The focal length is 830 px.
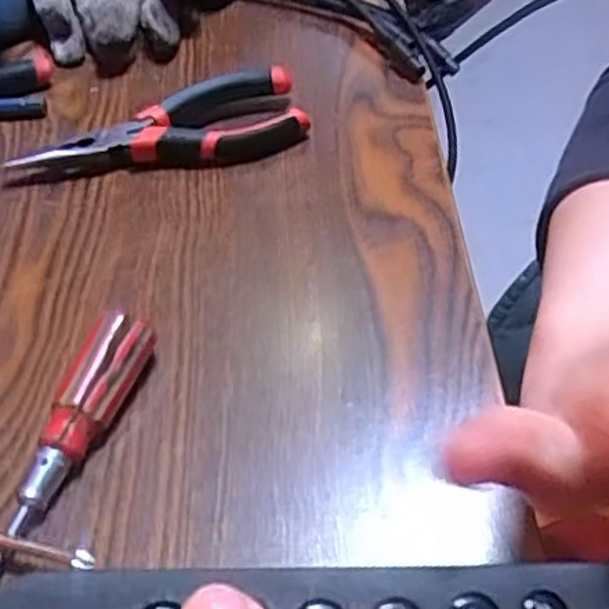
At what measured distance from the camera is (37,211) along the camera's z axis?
430 millimetres

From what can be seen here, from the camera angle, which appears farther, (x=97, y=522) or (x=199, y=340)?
(x=199, y=340)

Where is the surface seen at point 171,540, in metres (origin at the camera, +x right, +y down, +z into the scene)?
(-0.048, 0.086, 0.312)

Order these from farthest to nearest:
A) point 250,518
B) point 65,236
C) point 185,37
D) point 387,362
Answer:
point 185,37 > point 65,236 > point 387,362 > point 250,518

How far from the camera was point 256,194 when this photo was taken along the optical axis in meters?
0.434

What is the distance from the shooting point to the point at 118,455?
0.339 m

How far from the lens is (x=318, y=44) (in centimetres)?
51.0

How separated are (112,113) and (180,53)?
0.196 ft

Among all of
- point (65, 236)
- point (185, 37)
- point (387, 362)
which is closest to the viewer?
point (387, 362)

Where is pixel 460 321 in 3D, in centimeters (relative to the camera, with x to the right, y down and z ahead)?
(7.0, 0.7, 36.9)

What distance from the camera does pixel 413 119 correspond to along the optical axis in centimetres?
45.9

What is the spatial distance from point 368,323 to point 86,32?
0.932 ft

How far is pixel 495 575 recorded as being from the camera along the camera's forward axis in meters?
0.141

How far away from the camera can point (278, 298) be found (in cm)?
38.6

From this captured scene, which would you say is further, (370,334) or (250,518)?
(370,334)

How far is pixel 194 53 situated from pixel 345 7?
0.105m

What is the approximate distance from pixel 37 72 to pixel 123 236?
152 mm

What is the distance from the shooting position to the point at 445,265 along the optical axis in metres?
0.391

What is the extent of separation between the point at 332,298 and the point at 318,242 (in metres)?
0.037

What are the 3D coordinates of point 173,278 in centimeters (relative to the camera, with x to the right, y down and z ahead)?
(-6.3, -1.3, 39.7)

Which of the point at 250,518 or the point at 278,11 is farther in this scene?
the point at 278,11

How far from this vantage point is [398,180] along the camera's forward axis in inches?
16.90

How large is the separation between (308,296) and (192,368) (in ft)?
0.206
